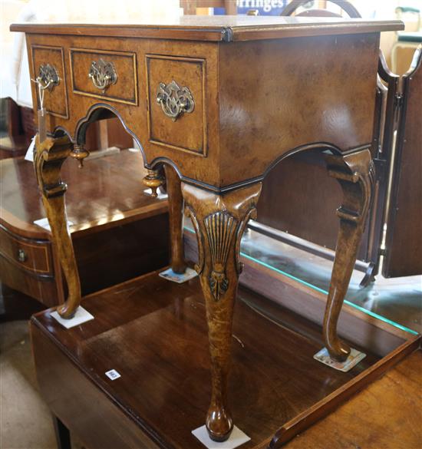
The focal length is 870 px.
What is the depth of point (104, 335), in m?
2.19
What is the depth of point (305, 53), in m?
1.61
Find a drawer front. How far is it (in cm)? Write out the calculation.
Pixel: (176, 103)
Opposite edges: (169, 56), (183, 150)
Size in pixels = √((183 - 169)² + (150 - 56)²) = 95 px
True size ≈ 17.4 cm
Depth = focal length · true size / size in pixels = 870 · 17.4 / 95 = 159.3 cm
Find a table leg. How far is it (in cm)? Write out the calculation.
Pixel: (219, 282)
Opposite edges: (219, 440), (221, 194)
Size in pixels = √((221 - 219)² + (440 - 194)²) = 246 px
True size ≈ 45.6 cm
Depth = focal length · true size / size in pixels = 870 · 45.6 / 246 = 161.3 cm
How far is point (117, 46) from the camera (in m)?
1.71
